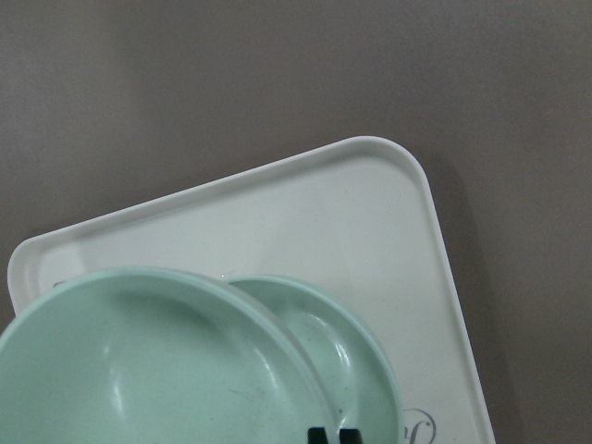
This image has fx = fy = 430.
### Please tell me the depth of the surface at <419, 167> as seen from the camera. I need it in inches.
Approximately 8.8 in.

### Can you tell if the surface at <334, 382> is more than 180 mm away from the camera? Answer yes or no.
yes

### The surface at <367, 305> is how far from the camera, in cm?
Maybe 24.6 cm.

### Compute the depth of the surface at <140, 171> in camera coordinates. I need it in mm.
Somewhere near 286 mm.

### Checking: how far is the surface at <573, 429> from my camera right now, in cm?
Around 22.1 cm.

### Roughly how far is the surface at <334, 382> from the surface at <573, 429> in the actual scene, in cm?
Around 12.5 cm, point to point.

